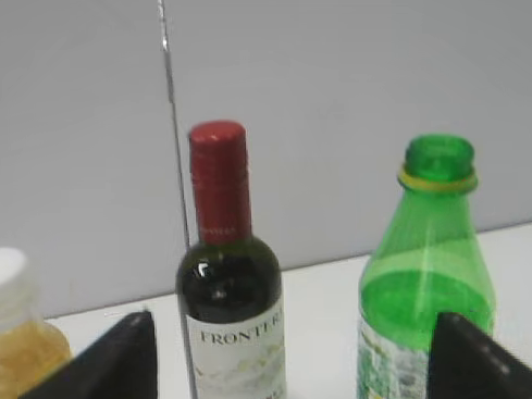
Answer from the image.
(1) Exercise: find the lateral displacement from the fingertips to the small orange juice bottle. Report lengths in centimetres. Use a full sentence.
Solution: The off-center distance of the small orange juice bottle from the gripper centerline is 13.6 centimeters left.
(2) How much more forward travel do the fingers need to be level with the small orange juice bottle? Report lengths in centimetres. Use a full sentence.
Solution: The small orange juice bottle lies ahead of the gripper tips, along the gripper axis, by 12.4 centimeters.
